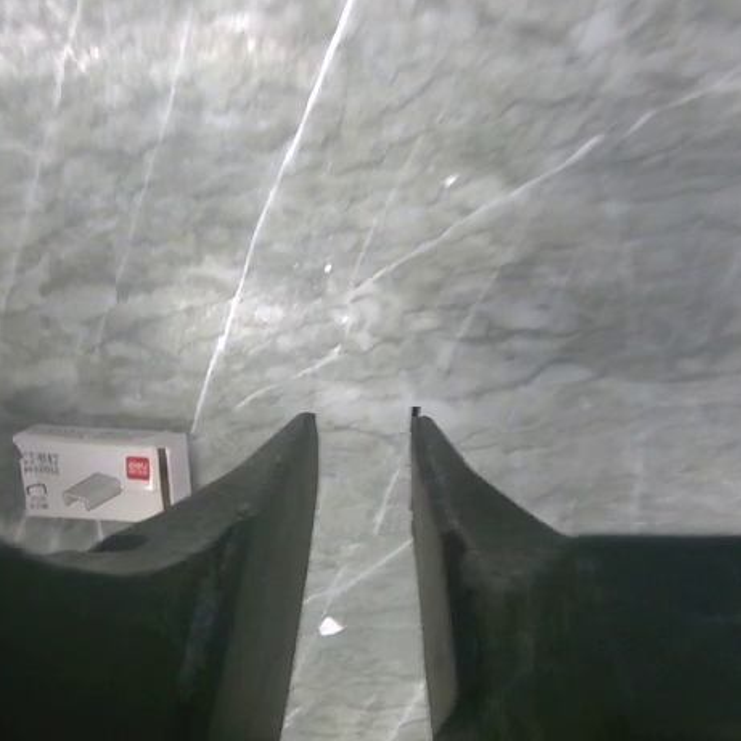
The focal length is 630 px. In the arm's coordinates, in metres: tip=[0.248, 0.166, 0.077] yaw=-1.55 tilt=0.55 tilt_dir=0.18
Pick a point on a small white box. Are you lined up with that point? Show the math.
Small white box: pixel (103, 474)
Going straight down, the gripper lands at: (391, 339)
Error right in the image ~ -0.100 m
Error up in the image ~ -0.046 m
Image right, in the arm's axes = (cos(yaw), sin(yaw)) = (cos(-1.55), sin(-1.55)) = (0.021, -1.000)
Image up, in the arm's axes = (-sin(yaw), cos(yaw)) = (1.000, 0.021)
Move = error right * image right + error up * image up = -0.100 * (0.021, -1.000) + (-0.046) * (1.000, 0.021) = (-0.048, 0.099) m
New position = tip + move = (0.248, 0.166) + (-0.048, 0.099) = (0.200, 0.265) m
Distance to move = sqrt((-0.048)**2 + 0.099**2) = 0.110 m
Lined up (within 0.02 m)? 0.110 >= 0.02, so no
